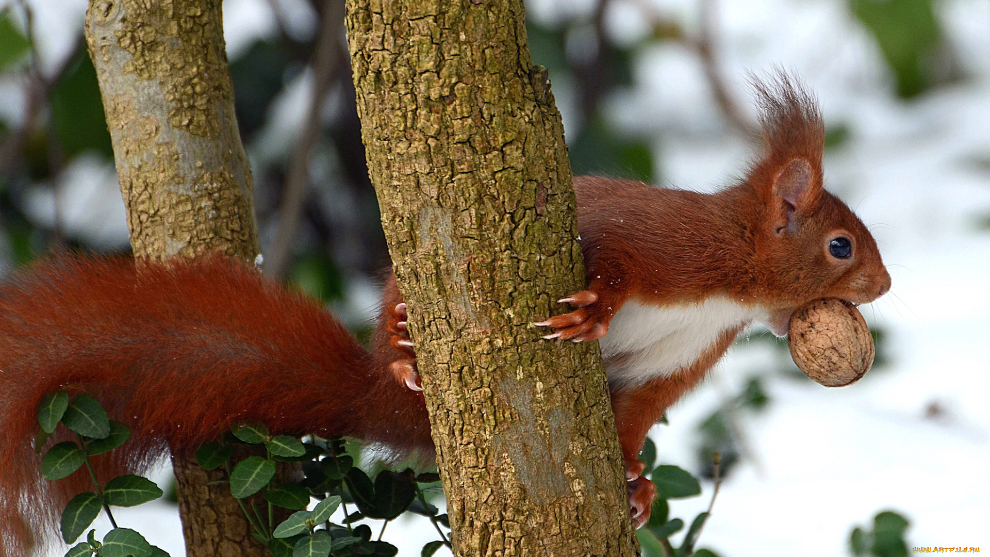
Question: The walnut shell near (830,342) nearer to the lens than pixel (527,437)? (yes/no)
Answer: No.

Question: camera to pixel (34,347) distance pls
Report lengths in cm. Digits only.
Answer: 56.8

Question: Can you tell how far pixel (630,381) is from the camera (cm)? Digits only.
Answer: 65.4

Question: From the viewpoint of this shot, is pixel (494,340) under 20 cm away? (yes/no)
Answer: No.

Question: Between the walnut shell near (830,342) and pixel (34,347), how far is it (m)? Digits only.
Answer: 0.319

